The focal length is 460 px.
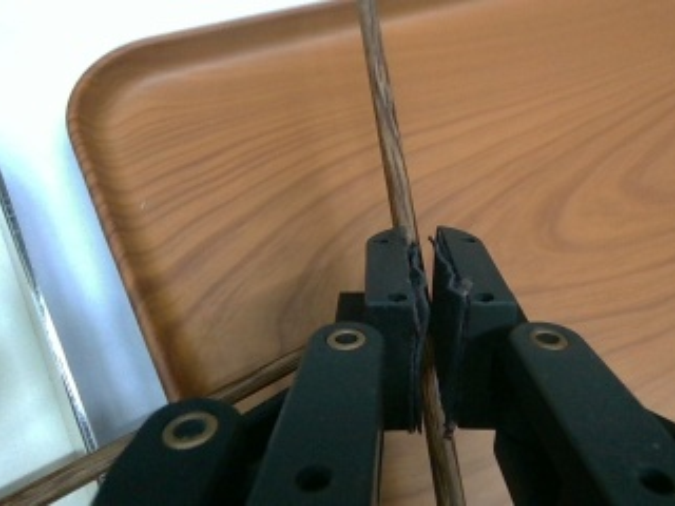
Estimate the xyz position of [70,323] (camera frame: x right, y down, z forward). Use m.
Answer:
(-0.072, 0.019, 0.130)

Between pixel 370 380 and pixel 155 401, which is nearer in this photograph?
pixel 370 380

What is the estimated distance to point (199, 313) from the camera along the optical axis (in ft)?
0.43

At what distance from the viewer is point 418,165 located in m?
0.16

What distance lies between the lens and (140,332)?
12.0 centimetres

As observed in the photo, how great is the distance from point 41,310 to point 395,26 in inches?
6.49

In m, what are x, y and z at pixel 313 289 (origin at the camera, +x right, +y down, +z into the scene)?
(-0.007, 0.011, 0.136)

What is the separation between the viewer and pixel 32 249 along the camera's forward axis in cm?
13.8

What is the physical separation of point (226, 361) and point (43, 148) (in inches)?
3.71

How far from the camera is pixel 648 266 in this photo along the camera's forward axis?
0.15m

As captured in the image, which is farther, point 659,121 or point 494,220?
point 659,121

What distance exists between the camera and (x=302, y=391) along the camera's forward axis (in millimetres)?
62

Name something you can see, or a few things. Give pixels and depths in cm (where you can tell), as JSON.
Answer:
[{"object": "chopstick", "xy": [384, 127]}, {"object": "tray", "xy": [614, 159], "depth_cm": 17.3}]

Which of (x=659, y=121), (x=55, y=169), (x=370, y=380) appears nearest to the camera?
(x=370, y=380)

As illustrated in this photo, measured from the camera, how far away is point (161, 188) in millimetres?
147

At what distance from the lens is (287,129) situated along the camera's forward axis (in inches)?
6.38

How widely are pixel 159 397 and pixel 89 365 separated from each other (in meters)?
0.02
